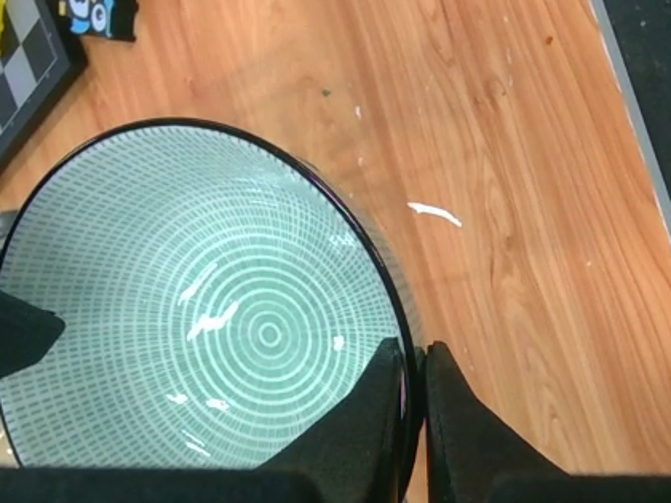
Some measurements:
Check whether the distance from the camera to the spot at (x=595, y=273) exceeds 480mm.
No.
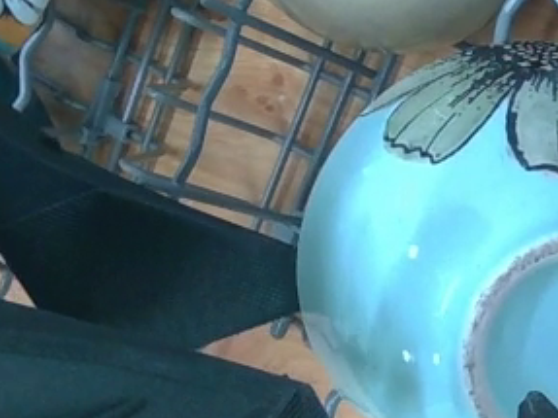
Check whether the distance from the camera to the spot at (x=483, y=185) exceeds 100mm.
Yes.
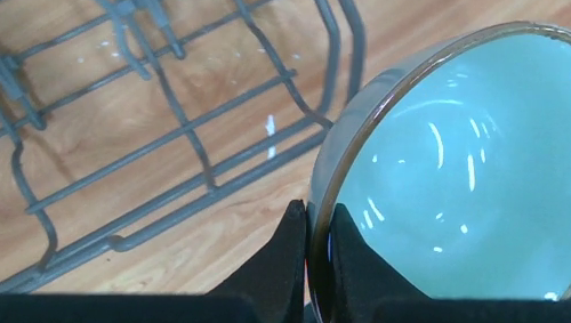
Check whether the distance from the camera to the spot at (x=37, y=83) exceeds 200mm.
Yes.
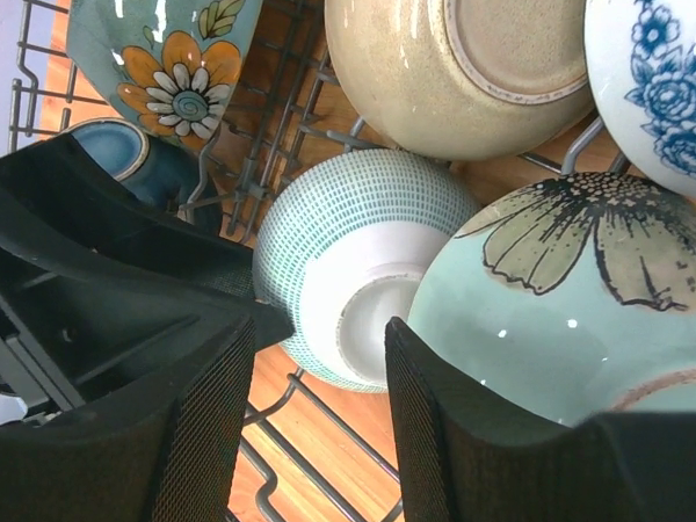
Check whether the distance from the camera to the spot at (x=82, y=398) exceeds 100mm.
Yes.
